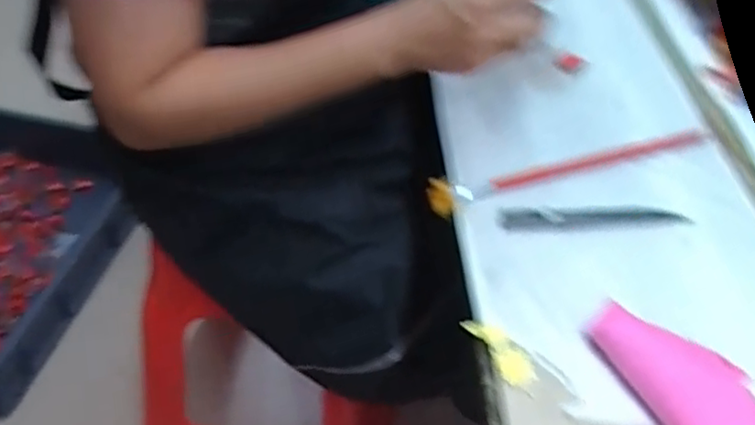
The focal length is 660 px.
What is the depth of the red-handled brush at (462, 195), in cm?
49.5
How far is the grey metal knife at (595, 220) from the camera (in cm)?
45.8
